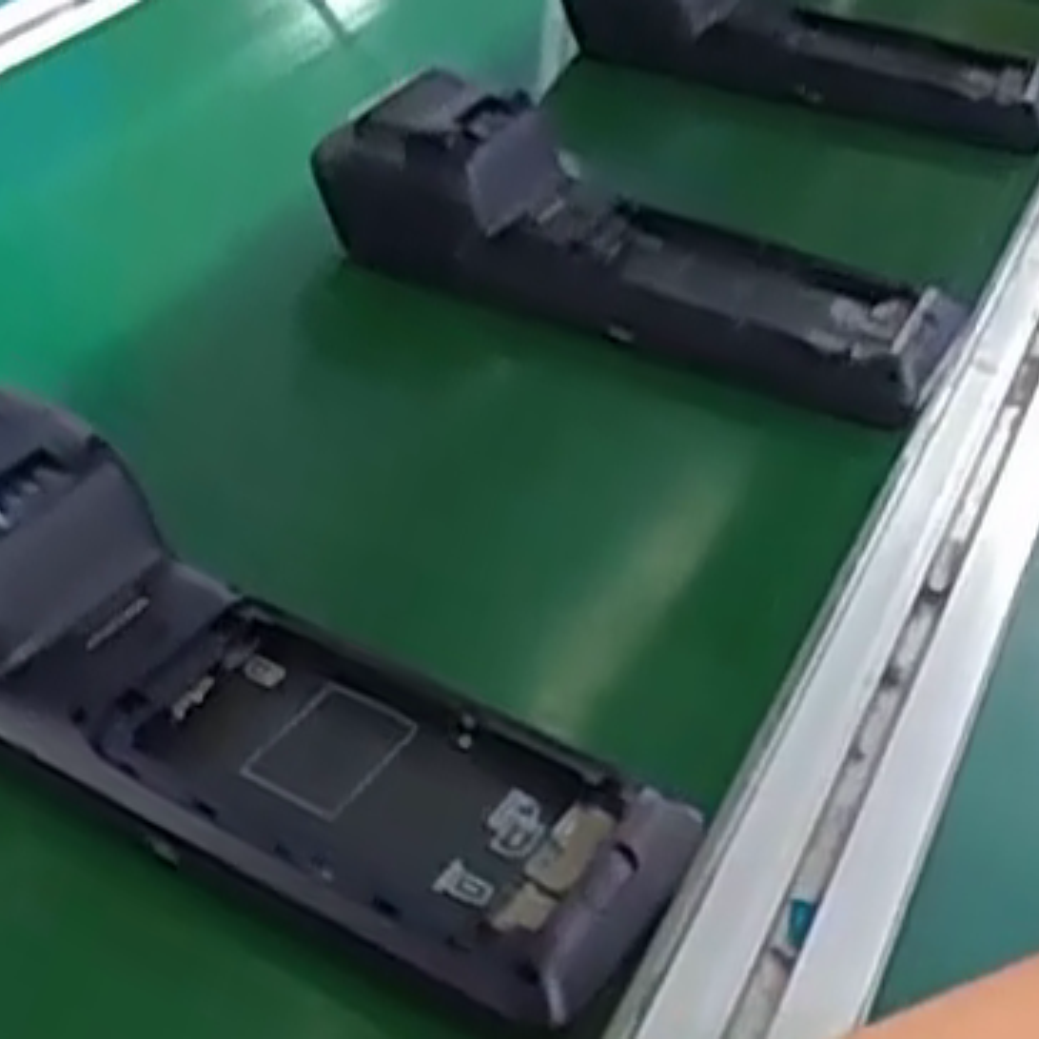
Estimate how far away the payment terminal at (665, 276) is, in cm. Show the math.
Opposite edges: (322, 141), (954, 343)
Actual span ≈ 23.1 cm
Span in the image = √((954 − 322)² + (343 − 141)²) = 663 px
Focal length ≈ 1830 px
Distance from the camera = focal length × actual span ÷ span in the image = 1830 × 23.1 ÷ 663 = 63.8 cm
